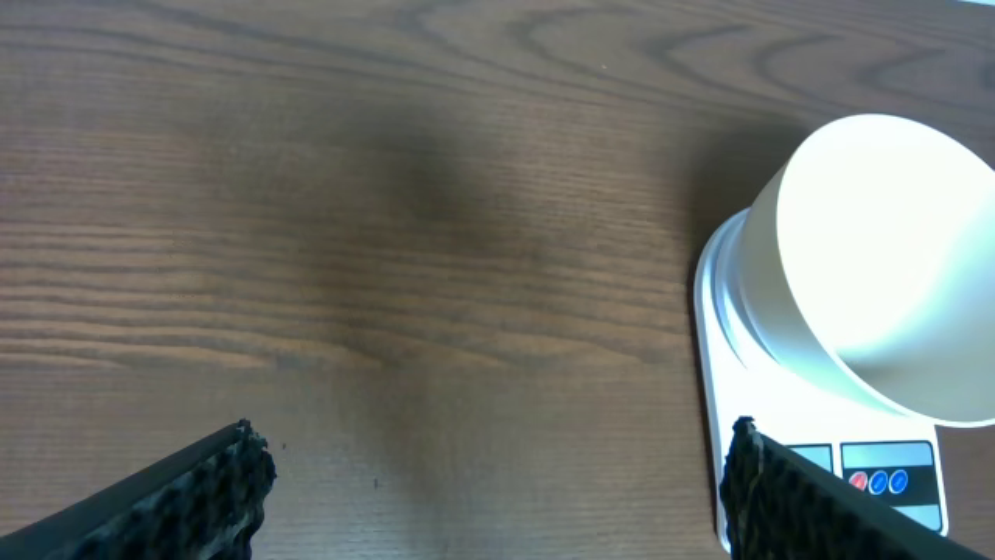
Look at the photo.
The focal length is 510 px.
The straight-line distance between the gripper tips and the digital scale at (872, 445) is 32.4 cm.
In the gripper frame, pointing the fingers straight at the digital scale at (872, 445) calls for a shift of 23.1 cm to the right and 15.7 cm down.
